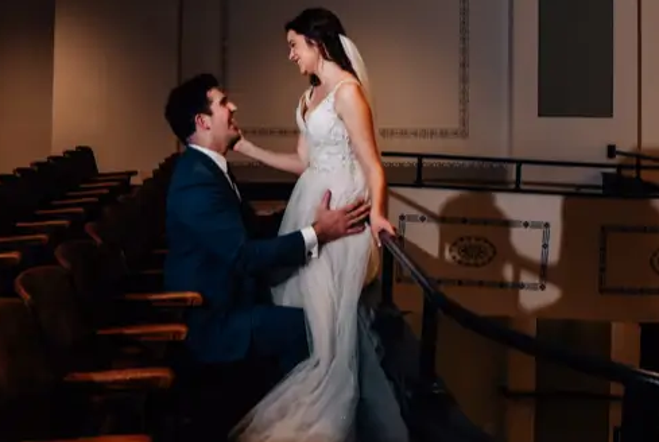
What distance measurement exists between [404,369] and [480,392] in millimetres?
6483

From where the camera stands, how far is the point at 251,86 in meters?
8.49

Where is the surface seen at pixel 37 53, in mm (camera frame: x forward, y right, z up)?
(8710, -2165, 1242)

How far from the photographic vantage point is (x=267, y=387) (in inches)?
134

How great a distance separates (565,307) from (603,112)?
143cm

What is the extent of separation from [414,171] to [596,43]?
5.02 feet

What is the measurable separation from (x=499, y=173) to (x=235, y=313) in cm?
553

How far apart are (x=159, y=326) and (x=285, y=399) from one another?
1.22 ft

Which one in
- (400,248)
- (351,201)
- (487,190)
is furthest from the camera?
(487,190)

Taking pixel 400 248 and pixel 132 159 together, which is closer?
pixel 400 248

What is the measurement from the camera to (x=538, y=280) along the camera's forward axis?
794 cm

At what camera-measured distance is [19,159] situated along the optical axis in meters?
8.79

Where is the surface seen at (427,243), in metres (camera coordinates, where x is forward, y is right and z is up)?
(7.86, 0.65, -0.15)

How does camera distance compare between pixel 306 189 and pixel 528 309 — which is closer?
pixel 306 189

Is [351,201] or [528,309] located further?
[528,309]

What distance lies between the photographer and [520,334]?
1.78m

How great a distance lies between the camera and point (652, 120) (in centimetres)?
860

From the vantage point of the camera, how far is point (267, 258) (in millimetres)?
2985

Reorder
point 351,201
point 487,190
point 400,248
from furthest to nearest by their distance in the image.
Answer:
1. point 487,190
2. point 351,201
3. point 400,248

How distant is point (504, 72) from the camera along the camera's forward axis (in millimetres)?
8536

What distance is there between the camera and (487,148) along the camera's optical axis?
8532 millimetres

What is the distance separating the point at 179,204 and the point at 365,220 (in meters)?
0.50

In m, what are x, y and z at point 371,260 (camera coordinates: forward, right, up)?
(3.45, 0.12, -0.12)
